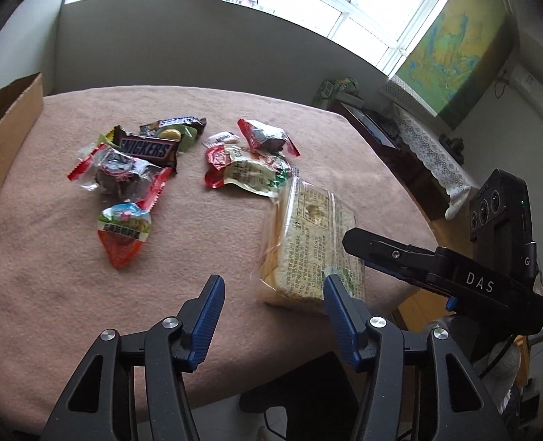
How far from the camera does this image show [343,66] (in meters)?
0.813

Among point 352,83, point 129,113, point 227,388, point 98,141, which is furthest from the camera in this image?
point 352,83

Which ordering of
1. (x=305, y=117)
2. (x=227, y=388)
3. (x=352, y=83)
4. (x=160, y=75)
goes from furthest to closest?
(x=352, y=83), (x=160, y=75), (x=305, y=117), (x=227, y=388)

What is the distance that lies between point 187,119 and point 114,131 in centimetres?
9.1

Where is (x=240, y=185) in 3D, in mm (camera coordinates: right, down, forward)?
(-30, -34, 215)

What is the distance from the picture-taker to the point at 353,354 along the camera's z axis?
6.6cm

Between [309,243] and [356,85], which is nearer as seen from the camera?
[309,243]

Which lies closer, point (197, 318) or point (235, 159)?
point (197, 318)

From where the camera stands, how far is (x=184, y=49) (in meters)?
0.544

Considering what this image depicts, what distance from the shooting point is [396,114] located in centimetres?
105.9

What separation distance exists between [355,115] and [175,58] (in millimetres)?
764

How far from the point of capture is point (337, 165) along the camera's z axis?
336 mm

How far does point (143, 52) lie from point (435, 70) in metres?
1.565

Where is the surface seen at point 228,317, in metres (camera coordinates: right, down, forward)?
(-0.030, 0.066, 0.141)

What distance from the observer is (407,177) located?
1308 millimetres

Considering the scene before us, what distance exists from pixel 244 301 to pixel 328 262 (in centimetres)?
6.8

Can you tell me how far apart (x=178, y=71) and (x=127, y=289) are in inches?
30.66

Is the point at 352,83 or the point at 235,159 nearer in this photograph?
the point at 235,159

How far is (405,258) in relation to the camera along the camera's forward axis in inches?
4.50

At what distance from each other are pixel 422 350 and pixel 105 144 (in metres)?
0.269

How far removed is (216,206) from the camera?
195 mm

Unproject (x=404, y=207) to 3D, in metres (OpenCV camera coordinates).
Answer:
(0.232, -0.022, 0.340)

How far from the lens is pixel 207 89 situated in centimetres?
33.9
